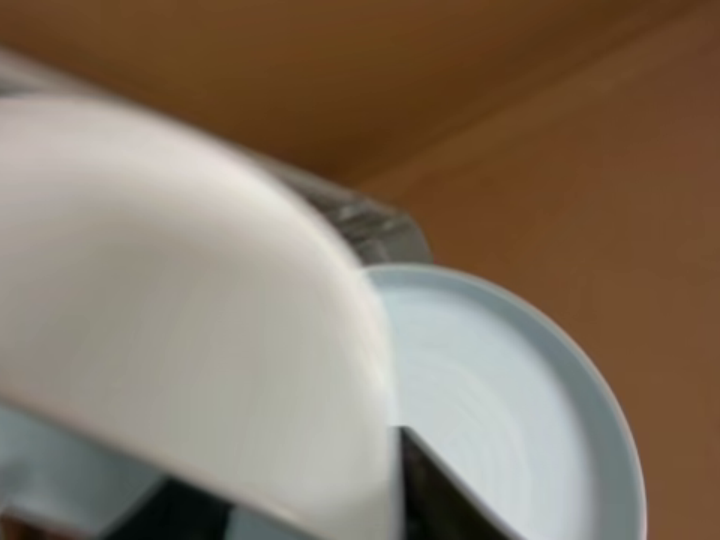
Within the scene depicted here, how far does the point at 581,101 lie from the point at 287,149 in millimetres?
260

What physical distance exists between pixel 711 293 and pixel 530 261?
0.432ft

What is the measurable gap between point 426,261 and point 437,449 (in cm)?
27.5

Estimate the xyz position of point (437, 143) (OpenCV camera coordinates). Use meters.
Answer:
(0.073, -0.121, 0.475)

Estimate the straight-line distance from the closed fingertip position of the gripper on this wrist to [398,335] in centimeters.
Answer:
14.1

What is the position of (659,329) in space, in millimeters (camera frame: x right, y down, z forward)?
(239, 48, 416)

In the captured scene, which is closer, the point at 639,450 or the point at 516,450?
the point at 516,450

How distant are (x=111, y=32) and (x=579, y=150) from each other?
1.246 ft

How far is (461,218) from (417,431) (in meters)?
0.287

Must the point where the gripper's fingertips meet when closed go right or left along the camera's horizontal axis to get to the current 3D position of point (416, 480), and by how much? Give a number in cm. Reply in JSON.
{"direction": "right", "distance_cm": 1.9}

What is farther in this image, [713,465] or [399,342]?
[713,465]

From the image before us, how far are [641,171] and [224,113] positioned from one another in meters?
0.339

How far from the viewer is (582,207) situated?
0.438 metres

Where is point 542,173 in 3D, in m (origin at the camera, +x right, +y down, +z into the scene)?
(0.160, -0.086, 0.450)

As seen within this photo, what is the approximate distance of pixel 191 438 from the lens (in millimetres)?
73

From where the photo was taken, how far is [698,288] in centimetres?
40.7

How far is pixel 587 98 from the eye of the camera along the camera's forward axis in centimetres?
43.7

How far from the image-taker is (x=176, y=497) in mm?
63

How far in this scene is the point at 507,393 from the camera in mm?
222

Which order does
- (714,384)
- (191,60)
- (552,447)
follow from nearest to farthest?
(552,447), (191,60), (714,384)

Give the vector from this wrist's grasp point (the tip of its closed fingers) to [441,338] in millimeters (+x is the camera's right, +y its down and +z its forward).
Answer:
(47, -3, 135)

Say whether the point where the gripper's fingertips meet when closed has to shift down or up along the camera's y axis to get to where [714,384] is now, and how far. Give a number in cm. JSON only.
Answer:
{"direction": "down", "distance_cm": 5.4}

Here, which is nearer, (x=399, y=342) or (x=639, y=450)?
(x=399, y=342)

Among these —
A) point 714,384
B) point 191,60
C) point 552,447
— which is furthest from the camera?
point 714,384

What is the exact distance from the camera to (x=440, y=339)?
0.229 metres

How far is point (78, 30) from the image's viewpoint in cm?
19.6

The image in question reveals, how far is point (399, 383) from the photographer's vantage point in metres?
0.229
